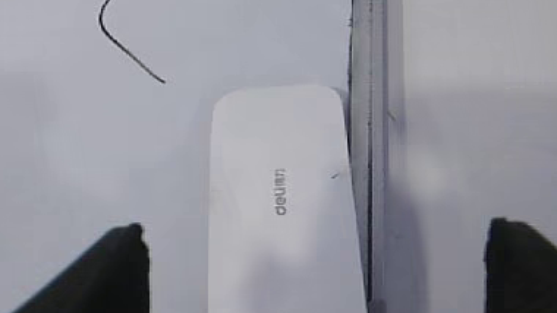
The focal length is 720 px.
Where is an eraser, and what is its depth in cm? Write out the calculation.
Position in the image: (286, 224)
Endpoints: (208, 233), (356, 222)
Size in the image = √((356 − 208)² + (233 − 222)²) = 148 px
Physical size ≈ 6.2 cm
Distance = focal length × physical size ÷ size in the image = 720 × 6.2 ÷ 148 = 30.2 cm
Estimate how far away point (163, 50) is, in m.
0.402
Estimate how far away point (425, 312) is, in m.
0.323
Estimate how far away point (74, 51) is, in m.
0.401
